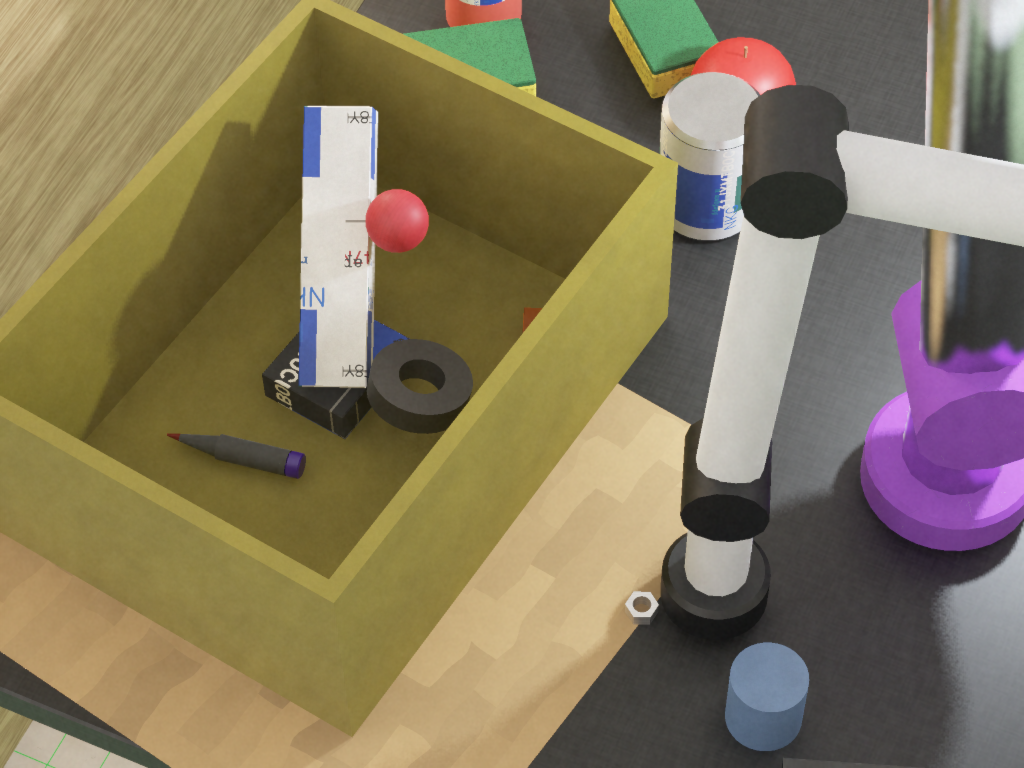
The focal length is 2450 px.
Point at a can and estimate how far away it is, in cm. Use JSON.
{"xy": [707, 152], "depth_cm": 172.5}
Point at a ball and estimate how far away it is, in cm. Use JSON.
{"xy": [396, 221], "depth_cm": 163.4}
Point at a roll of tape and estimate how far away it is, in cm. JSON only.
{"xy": [424, 367], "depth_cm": 167.4}
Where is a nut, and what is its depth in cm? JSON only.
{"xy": [641, 616], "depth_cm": 161.4}
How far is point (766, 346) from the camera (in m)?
1.37
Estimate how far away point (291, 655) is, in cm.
153.4
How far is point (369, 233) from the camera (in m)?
1.65
